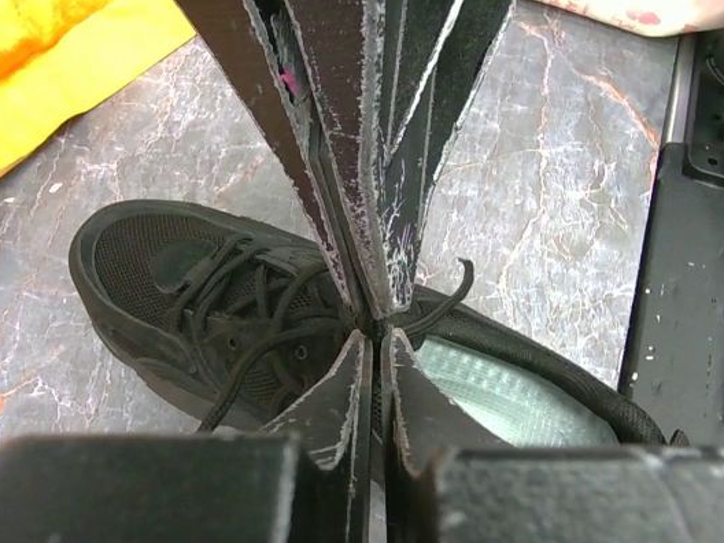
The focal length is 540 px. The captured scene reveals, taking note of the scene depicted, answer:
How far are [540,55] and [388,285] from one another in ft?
1.113

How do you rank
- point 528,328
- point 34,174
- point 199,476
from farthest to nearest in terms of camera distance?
point 34,174
point 528,328
point 199,476

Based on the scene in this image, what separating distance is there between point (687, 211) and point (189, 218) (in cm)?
29.1

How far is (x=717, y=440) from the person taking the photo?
0.856ft

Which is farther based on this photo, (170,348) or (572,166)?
(572,166)

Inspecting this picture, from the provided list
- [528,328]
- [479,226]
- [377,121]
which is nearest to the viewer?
[377,121]

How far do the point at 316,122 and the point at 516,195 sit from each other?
25.7 centimetres

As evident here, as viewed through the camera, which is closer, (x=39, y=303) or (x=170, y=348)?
(x=170, y=348)

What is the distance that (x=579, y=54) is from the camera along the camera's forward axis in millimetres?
389

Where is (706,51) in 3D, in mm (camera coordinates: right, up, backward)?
(248, 159, -374)

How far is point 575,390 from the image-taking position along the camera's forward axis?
0.181 metres

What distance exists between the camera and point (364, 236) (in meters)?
0.111

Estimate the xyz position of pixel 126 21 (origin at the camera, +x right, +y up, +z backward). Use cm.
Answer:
(-16.3, 17.4, -37.9)

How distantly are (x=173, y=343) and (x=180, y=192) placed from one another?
146 millimetres

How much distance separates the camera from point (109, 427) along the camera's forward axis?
0.894ft

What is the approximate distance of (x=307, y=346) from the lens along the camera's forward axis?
0.184 m

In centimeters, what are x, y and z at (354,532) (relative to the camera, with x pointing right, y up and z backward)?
(-0.1, -2.8, -5.6)

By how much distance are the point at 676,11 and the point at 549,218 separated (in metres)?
0.195

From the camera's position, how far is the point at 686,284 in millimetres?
301

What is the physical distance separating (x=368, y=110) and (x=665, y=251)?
28.5 centimetres

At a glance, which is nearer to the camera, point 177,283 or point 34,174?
point 177,283

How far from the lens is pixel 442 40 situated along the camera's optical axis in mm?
95

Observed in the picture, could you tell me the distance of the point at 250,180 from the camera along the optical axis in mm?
341
